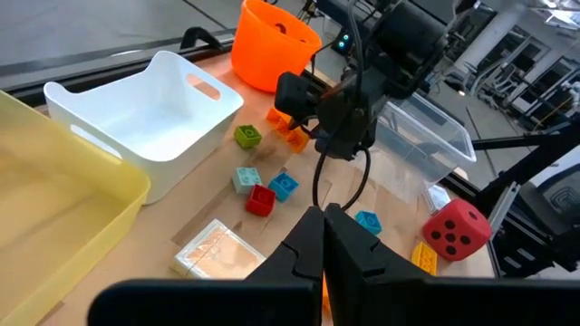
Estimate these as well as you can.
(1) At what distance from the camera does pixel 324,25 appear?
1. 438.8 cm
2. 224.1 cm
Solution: 1
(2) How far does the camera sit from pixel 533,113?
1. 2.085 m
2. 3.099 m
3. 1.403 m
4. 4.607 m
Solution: 4
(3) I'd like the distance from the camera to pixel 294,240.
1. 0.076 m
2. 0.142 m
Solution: 1
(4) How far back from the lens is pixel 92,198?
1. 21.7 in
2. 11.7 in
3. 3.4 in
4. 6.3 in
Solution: 2
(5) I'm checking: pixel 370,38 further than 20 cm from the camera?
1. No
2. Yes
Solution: 2
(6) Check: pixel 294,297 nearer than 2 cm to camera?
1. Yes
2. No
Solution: 2
